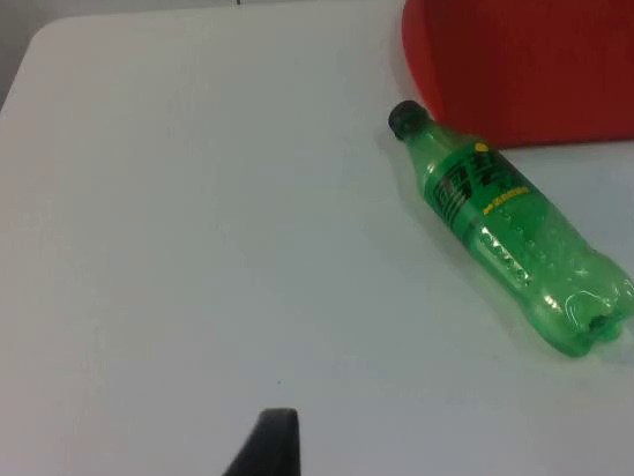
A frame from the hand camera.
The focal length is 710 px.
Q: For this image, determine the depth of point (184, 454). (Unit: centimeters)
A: approx. 42.1 cm
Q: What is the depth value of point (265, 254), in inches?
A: approx. 20.5 in
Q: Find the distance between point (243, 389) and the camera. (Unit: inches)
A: approx. 17.6 in
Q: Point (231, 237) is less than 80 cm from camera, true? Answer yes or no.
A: yes
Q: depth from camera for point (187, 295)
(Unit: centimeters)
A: approx. 50.0 cm
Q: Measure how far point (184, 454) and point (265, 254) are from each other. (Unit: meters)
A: approx. 0.159 m
